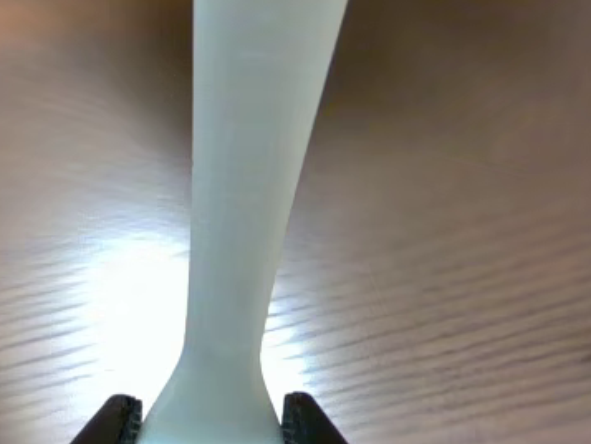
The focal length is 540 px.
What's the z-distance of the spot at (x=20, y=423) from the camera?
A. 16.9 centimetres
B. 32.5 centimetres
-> A.
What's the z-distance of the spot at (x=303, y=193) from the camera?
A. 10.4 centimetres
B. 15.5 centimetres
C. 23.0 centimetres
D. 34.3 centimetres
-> B.
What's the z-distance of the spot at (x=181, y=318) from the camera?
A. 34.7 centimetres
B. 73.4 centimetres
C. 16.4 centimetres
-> C.
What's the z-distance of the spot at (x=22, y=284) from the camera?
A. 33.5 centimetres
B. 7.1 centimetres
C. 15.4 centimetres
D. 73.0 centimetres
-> C.
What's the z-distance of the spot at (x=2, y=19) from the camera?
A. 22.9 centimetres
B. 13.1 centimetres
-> B.
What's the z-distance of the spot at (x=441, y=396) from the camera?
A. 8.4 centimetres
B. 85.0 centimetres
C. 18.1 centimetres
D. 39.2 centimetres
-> C.
